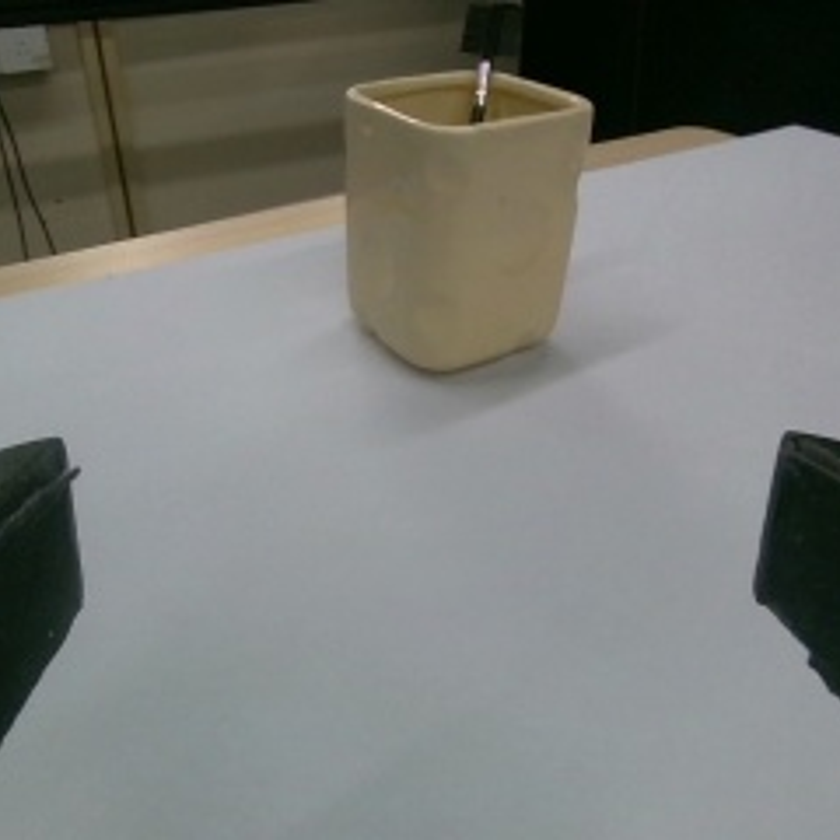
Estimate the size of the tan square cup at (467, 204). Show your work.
True span ≈ 13.6 cm
Edge pixels: (467, 71), (467, 365)
Span in the image = 365 - 71 = 294 px
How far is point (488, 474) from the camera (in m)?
0.282
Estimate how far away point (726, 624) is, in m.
0.224
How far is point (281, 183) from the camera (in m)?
1.629
